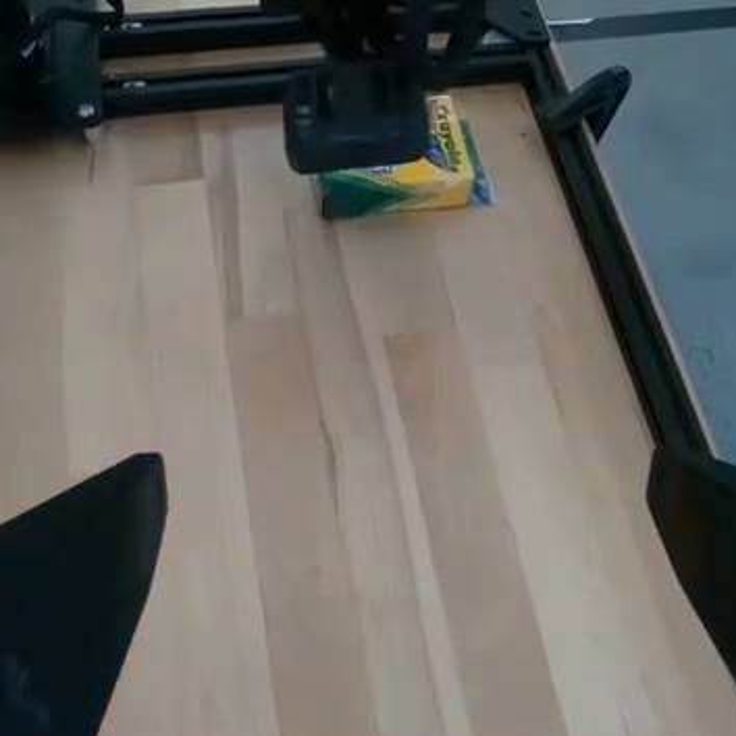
[INFO] fingers-to-box at x=402, y=184 vertical offset, gripper frame: 17 mm up.
[INFO] forward distance from the jaw tips along the tool axis to the box at x=402, y=184: 349 mm.
